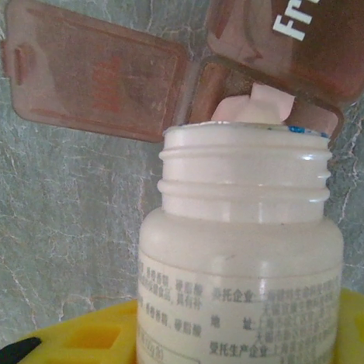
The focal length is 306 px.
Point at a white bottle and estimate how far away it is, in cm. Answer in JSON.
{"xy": [242, 256], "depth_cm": 5.2}
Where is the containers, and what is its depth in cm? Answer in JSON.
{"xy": [215, 89], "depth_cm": 7.9}
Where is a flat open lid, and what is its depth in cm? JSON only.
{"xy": [98, 77], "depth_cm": 7.4}
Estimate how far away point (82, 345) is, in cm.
6.8
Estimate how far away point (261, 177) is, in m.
0.055
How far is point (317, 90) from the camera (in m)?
0.071
